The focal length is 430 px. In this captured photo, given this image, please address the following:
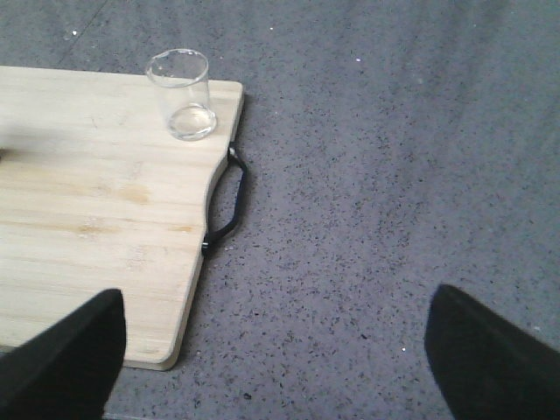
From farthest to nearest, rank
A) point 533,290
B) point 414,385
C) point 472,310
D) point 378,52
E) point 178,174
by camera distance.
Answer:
point 378,52 > point 178,174 > point 533,290 > point 414,385 > point 472,310

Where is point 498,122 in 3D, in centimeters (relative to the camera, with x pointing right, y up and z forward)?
(20.7, 7.6, 41.7)

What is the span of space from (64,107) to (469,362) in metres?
0.412

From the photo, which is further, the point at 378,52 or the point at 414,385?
the point at 378,52

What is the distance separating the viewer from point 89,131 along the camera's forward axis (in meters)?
0.379

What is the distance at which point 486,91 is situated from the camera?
447mm

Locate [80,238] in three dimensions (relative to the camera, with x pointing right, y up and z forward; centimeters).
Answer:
(-14.4, -2.7, 30.6)

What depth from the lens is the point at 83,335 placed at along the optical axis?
0.084 meters

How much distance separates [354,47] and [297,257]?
0.961ft

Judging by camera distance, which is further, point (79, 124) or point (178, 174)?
point (79, 124)

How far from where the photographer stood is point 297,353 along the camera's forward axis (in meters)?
0.272

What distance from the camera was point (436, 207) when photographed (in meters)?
0.349

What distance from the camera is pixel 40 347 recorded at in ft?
0.256

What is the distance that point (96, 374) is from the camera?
0.083 m

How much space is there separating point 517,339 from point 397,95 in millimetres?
391

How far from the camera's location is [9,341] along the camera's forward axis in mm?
258

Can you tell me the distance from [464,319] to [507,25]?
0.553 m

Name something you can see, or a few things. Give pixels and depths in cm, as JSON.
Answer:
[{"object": "black handle", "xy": [226, 202], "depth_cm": 35.1}]
